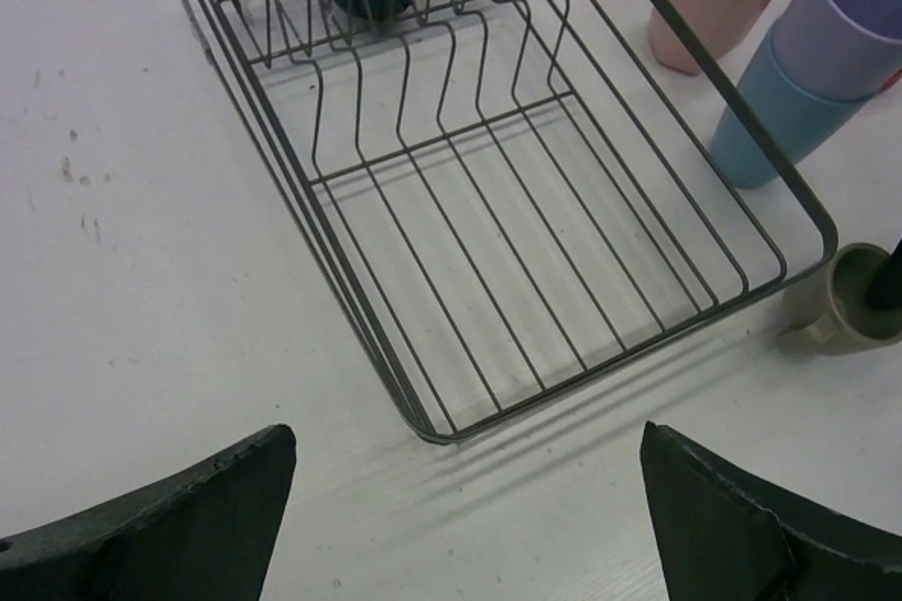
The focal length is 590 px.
Q1. For the light blue cup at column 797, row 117 to come early in a sideways sweep across the picture, which side should the sweep start on, right or left?
A1. right

Q2. If I push the light blue cup from its left side, will it move toward the centre or away from the centre of the photo?
A2. away from the centre

